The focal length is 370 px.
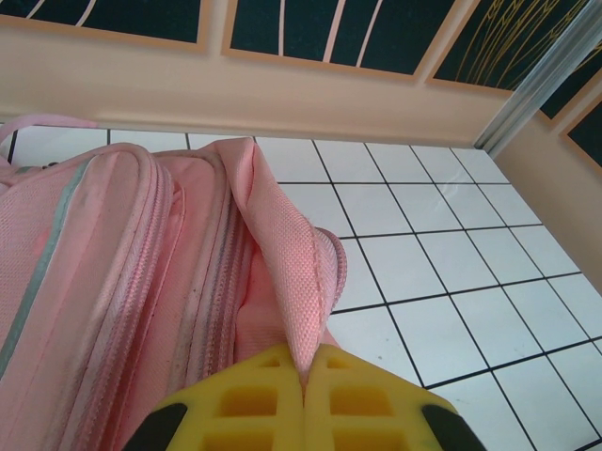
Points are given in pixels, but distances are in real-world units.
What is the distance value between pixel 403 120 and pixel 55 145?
0.559m

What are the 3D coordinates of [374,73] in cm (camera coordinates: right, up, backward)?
(12.1, 24.6, -59.2)

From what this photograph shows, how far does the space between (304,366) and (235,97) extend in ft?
1.756

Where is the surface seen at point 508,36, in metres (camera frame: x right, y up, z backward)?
(0.345, 0.316, -0.608)

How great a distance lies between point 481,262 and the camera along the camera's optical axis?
21.51 inches

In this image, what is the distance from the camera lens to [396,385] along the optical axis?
0.230 feet

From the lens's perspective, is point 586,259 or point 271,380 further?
point 586,259

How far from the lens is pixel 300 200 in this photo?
514mm

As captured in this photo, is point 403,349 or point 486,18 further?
point 486,18

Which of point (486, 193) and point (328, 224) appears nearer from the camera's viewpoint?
point (328, 224)

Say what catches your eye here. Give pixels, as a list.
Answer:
- student bag (122,282)

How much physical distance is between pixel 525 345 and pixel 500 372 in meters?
0.068

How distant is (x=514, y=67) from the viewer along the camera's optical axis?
668mm

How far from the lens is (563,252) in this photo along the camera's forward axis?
62.6 cm

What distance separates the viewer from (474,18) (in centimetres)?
56.2

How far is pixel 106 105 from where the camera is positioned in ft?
1.659

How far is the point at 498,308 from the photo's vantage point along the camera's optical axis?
1.638 feet

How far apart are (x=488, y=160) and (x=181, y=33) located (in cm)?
61.2
